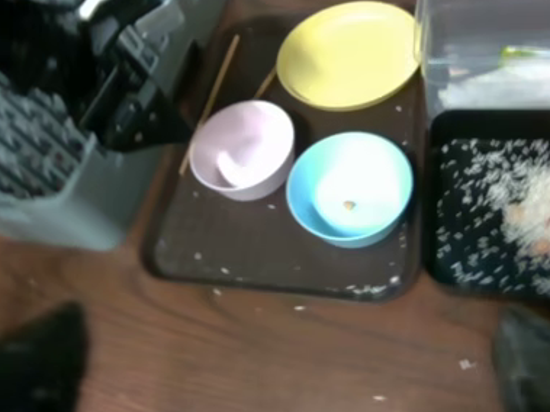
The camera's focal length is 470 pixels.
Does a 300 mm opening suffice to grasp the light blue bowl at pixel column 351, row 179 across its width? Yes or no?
Yes.
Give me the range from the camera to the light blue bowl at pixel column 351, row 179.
About 492 mm.
